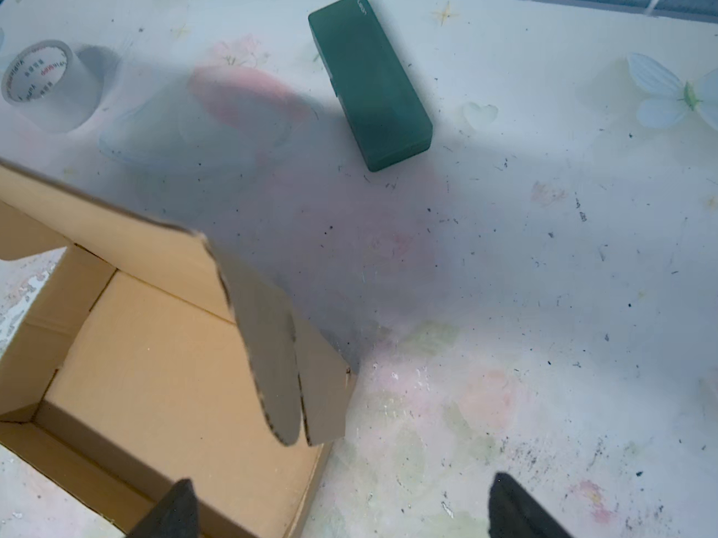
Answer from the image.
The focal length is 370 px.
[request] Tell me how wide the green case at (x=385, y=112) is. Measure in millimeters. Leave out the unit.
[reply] 72
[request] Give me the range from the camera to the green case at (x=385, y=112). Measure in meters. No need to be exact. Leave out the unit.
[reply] 0.37
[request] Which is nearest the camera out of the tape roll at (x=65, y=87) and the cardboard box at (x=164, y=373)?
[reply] cardboard box
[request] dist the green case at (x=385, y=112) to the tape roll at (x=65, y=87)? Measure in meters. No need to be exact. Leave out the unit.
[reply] 0.37
